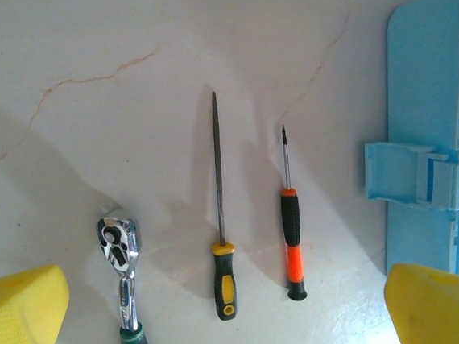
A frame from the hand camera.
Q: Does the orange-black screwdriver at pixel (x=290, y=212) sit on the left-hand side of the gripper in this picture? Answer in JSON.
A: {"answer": false}
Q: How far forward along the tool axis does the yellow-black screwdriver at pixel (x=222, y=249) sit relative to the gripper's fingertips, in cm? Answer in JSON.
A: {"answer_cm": 11.5}
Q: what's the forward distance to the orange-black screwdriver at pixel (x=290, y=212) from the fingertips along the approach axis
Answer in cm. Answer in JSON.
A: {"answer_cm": 13.5}
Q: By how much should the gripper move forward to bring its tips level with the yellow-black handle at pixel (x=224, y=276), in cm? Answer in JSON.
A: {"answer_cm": 10.7}
